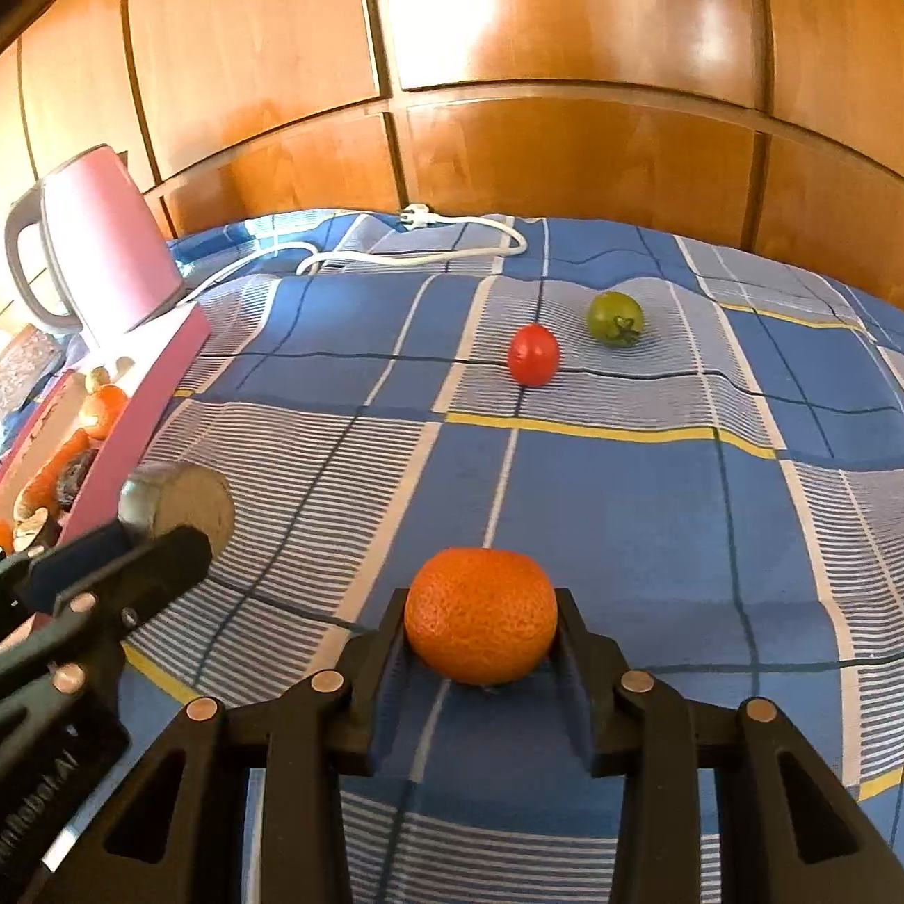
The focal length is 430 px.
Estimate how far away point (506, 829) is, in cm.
8.6
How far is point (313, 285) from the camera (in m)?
0.276
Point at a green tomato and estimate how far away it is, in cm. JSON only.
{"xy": [615, 318], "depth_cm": 21.0}
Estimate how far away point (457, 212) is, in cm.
39.6
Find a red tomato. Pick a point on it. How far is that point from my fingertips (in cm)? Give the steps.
Where the fingertips would meet: at (483, 603), depth ~ 12.9 cm
Red tomato: at (532, 353), depth ~ 19.4 cm
Forward = object depth - fingertip depth = 19.4 - 12.9 = 6.5 cm
Right of the fingertips ~ 2.4 cm
Down from the fingertips ~ -9.8 cm
Straight-line distance = sqrt(forward**2 + right**2 + down**2) = sqrt(6.5**2 + 2.4**2 + (-9.8)**2) = 12.0 cm
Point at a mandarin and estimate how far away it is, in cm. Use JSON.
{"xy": [480, 616], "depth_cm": 9.1}
